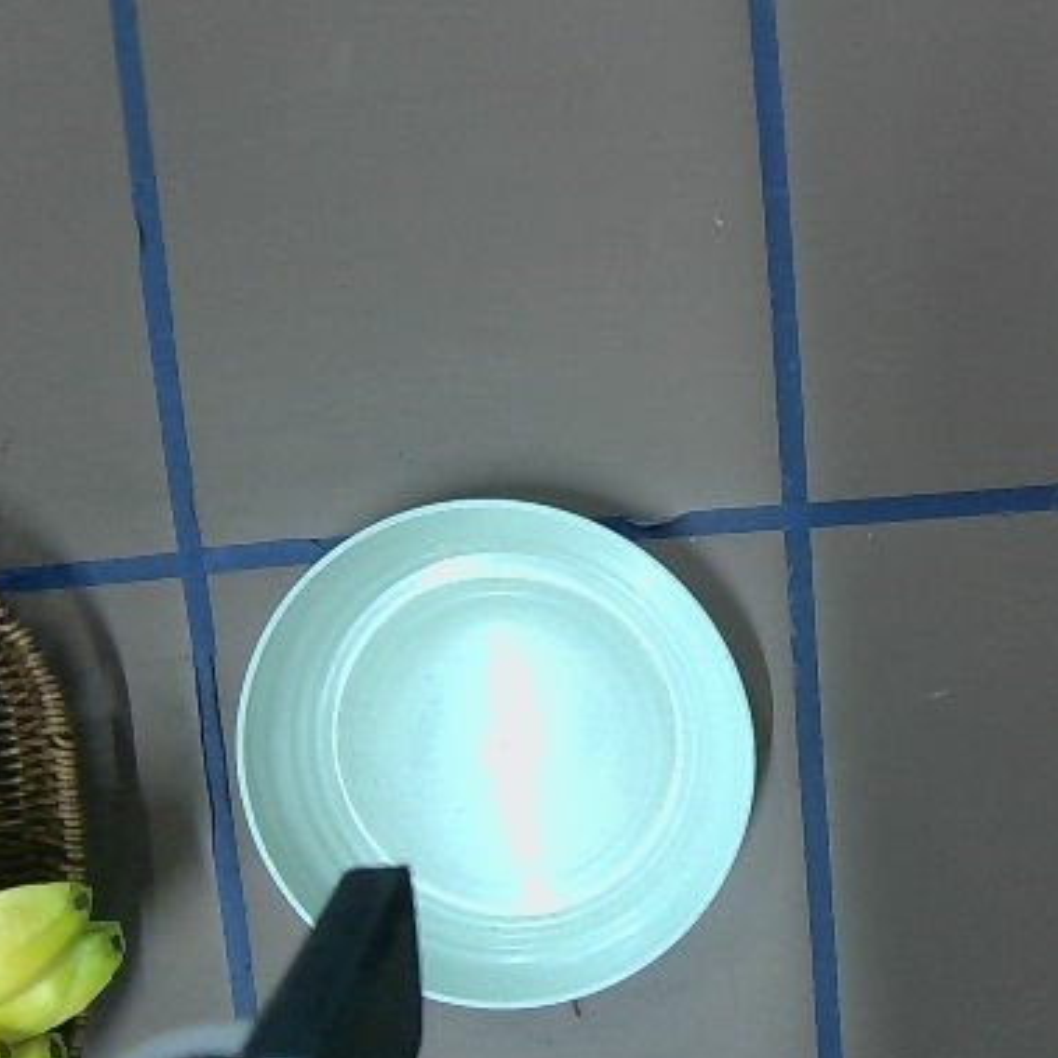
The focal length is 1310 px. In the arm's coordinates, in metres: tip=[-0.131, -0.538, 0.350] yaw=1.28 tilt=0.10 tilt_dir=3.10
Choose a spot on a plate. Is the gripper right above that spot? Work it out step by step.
Plate: pixel (495, 743)
Going straight down, the gripper lands at: (786, 578)
Gap right in the image: about -0.114 m
Gap up in the image: about -0.064 m
Image right, in the arm's axes = (cos(yaw), sin(yaw)) = (cos(1.28), sin(1.28)) = (0.287, 0.958)
Image up, in the arm's axes = (-sin(yaw), cos(yaw)) = (-0.958, 0.287)
Move = gap right * image right + gap up * image up = -0.114 * (0.287, 0.958) + (-0.064) * (-0.958, 0.287) = (0.029, -0.128) m
Goal = tip + move = (-0.131, -0.538) + (0.029, -0.128) = (-0.102, -0.666) m
Distance to move = sqrt(0.029^2 + (-0.128)^2) = 0.131 m
Lined up (within 0.02 m)? 0.131 >= 0.02, so no
